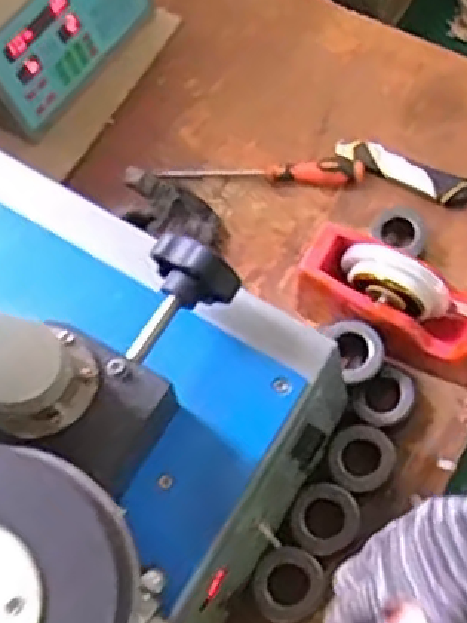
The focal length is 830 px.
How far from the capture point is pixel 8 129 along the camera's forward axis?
969mm

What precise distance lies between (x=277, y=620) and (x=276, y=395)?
0.708 ft

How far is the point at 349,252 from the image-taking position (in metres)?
0.764

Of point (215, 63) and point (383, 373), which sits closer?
point (383, 373)

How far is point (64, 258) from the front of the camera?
660 millimetres

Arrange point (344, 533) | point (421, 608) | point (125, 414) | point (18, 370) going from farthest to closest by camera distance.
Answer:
1. point (344, 533)
2. point (125, 414)
3. point (18, 370)
4. point (421, 608)

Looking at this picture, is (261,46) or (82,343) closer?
(82,343)

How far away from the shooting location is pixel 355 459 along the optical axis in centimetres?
75.2

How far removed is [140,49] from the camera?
98.0 centimetres

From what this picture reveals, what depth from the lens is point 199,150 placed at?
3.083ft

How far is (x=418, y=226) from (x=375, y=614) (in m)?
0.536

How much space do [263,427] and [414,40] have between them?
54.5cm

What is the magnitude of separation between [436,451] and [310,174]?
318 mm

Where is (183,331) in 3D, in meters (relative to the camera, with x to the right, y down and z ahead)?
(-0.036, 0.015, 0.634)

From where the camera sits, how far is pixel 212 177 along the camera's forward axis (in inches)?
36.33

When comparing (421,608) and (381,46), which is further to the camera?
(381,46)

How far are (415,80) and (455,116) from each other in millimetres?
62

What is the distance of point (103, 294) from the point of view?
0.652m

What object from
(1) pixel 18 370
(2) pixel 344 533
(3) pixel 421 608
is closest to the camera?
(3) pixel 421 608

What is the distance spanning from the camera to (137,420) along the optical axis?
559 millimetres

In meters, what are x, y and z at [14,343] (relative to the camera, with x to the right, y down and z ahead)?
(-0.123, 0.018, 0.501)

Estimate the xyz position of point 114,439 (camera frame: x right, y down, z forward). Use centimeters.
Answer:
(-7.4, 8.3, 55.8)

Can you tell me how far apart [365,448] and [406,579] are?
40.5 cm
